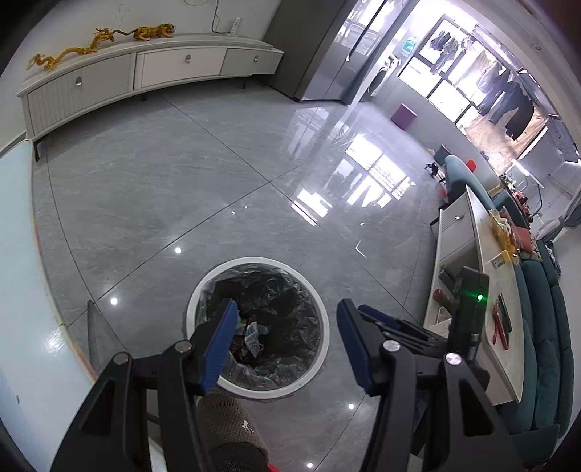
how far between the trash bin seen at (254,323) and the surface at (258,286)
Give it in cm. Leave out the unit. 8.3
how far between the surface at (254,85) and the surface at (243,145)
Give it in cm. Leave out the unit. 99.4
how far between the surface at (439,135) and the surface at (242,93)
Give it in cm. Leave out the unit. 318.4
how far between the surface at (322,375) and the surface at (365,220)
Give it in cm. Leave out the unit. 75.8
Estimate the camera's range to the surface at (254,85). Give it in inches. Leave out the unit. 59.5
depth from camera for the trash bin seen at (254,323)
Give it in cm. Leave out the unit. 42.9
